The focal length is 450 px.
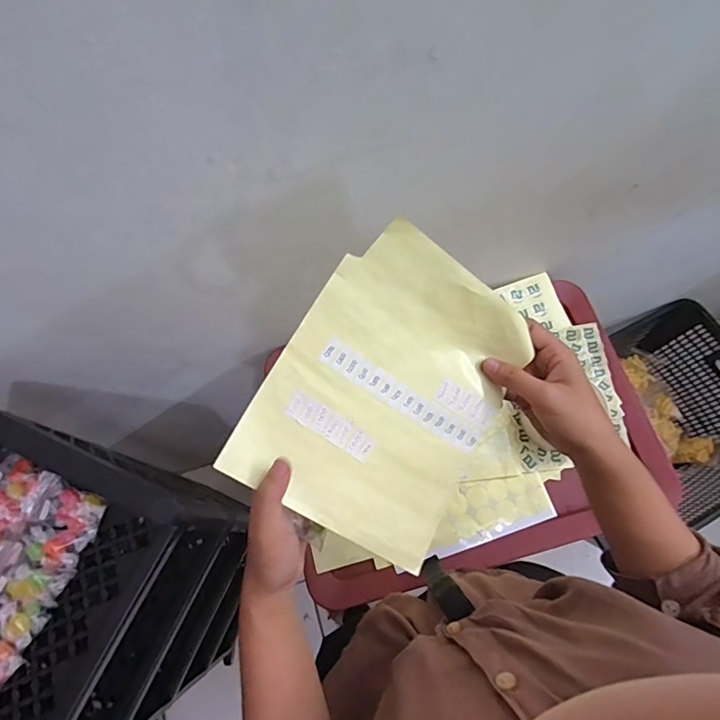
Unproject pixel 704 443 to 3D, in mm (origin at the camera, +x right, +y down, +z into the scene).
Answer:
(959, 233, 1253)

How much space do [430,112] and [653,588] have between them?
0.651 metres

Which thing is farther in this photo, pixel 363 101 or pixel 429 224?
pixel 429 224

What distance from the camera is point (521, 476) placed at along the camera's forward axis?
0.628 meters

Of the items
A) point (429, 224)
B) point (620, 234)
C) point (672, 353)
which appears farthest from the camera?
point (672, 353)

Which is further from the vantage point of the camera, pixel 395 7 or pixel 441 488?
pixel 395 7

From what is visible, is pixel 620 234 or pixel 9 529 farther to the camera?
pixel 620 234

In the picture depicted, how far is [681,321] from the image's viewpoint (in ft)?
3.901

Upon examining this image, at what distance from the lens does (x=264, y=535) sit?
0.280 meters

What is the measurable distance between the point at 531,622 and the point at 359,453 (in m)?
0.161

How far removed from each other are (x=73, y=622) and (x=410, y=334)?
0.438 metres

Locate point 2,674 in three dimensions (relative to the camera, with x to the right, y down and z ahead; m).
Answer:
(-0.335, 0.295, 0.422)

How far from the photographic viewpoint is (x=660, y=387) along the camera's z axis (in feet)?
4.296

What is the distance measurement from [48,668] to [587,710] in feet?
1.624

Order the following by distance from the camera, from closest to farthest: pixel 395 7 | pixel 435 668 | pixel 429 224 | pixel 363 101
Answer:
pixel 435 668
pixel 395 7
pixel 363 101
pixel 429 224

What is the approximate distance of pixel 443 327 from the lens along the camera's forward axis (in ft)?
1.112

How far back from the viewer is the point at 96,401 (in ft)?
2.435

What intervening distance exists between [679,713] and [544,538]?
1.615 feet

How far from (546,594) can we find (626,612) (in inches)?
3.57

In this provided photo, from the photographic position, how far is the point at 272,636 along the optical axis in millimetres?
295

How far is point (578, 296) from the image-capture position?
2.388 ft

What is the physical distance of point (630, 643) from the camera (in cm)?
24.4

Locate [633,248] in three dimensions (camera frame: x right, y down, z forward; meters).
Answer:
(0.602, -0.245, 0.991)
